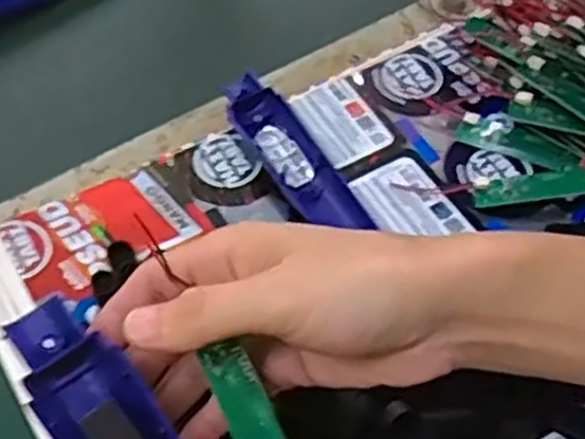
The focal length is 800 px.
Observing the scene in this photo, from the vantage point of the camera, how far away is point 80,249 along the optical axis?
47.7cm

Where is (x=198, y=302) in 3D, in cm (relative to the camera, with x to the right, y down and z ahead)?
(-3.5, 3.0, 28.9)

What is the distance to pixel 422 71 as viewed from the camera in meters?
0.569

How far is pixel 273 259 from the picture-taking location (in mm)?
298

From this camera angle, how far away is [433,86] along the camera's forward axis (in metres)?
0.564

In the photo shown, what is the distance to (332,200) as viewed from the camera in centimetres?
49.9

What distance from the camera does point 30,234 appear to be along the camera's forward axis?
475 millimetres

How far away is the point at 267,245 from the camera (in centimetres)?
30.3

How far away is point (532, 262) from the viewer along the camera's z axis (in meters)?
0.301

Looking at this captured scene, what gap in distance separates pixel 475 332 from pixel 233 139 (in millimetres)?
266

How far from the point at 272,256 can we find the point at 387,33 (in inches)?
13.79

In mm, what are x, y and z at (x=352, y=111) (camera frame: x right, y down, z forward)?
(40, -72, 550)

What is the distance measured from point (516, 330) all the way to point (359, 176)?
0.228 metres

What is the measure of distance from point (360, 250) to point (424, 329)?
3.9 cm

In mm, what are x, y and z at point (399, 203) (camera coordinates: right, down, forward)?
(66, -9, 507)

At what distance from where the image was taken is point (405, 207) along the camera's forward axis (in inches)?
19.90
